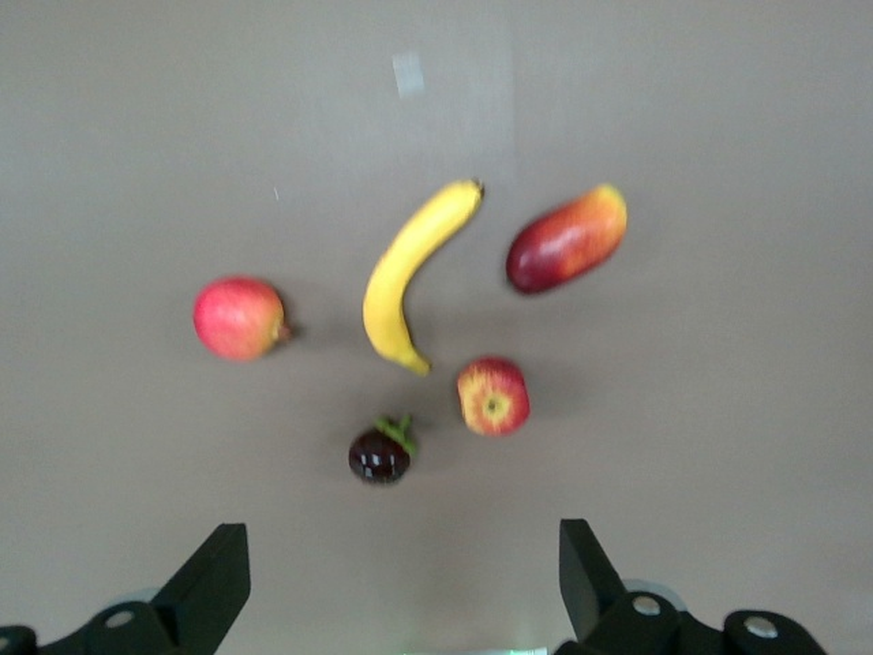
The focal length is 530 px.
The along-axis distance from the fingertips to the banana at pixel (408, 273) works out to 33 cm.
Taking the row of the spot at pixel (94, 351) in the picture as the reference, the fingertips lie below it.
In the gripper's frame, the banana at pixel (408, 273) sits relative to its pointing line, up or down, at 9 cm up.
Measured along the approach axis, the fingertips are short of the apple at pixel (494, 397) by 31 cm.
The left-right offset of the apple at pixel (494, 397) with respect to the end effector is 6 cm to the right.
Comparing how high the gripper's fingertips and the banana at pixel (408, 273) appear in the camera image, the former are lower.
